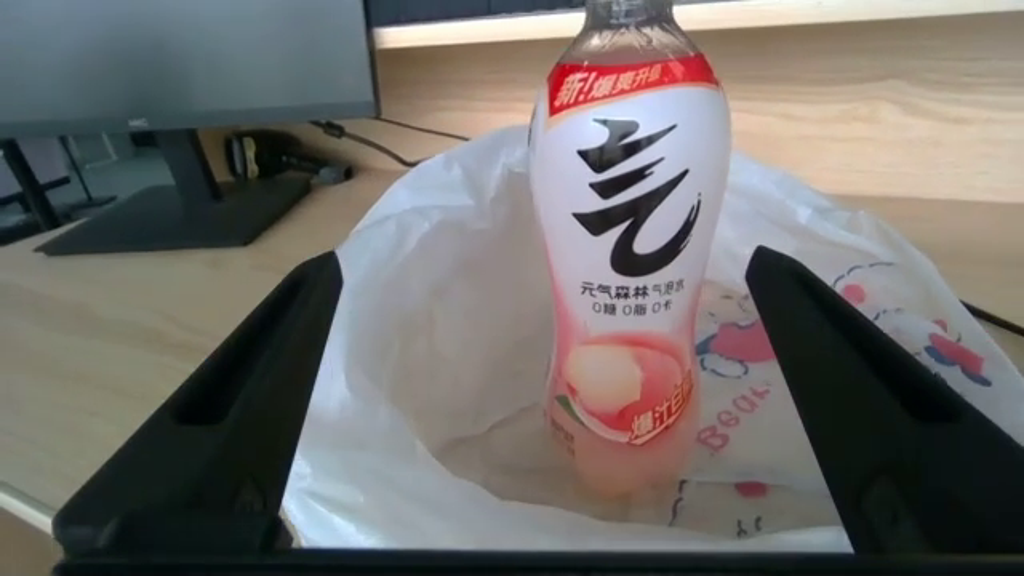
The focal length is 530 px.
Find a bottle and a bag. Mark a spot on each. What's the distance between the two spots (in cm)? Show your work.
Bottle: pixel (631, 141), depth ≈ 13.2 cm
Bag: pixel (453, 421), depth ≈ 25.6 cm
Offset in the image plane ≈ 11.7 cm
Depth offset = 25.6 − 13.2 = 12.4 cm
Straight-line distance = √(offset in the image plane² + depth offset²) = √(11.7² + 12.4²) = 17.0 cm
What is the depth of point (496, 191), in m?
0.24
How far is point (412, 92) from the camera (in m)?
0.61
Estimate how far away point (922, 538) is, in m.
0.07
